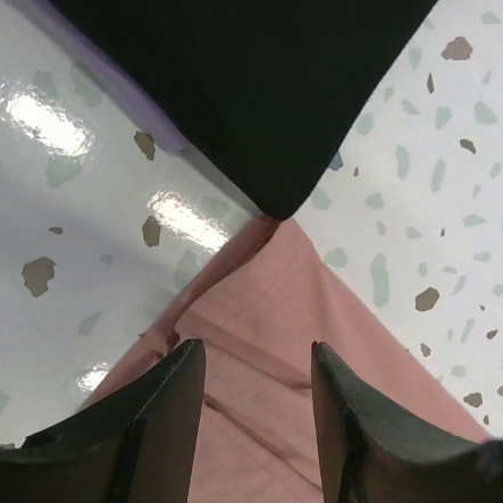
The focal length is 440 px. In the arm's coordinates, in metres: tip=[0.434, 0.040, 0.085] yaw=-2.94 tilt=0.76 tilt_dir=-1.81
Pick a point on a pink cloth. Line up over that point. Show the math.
Pink cloth: at (259, 320)
Going straight down, the gripper lands at: (207, 304)
Gap right in the picture ≈ 0.027 m
Gap up in the picture ≈ -0.011 m
Picture right, in the arm's axes = (cos(yaw), sin(yaw)) = (cos(-2.94), sin(-2.94)) = (-0.980, -0.200)
Picture up, in the arm's axes = (-sin(yaw), cos(yaw)) = (0.200, -0.980)
Move = gap right × picture right + gap up × picture up = 0.027 × (-0.980, -0.200) + (-0.011) × (0.200, -0.980) = (-0.029, 0.005) m
Goal = tip + move = (0.434, 0.040) + (-0.029, 0.005) = (0.405, 0.045) m
Length of the move = √((-0.029)² + 0.005²) = 0.029 m
Lined up to begin with (within 0.02 m)? 0.029 ≥ 0.02, so no
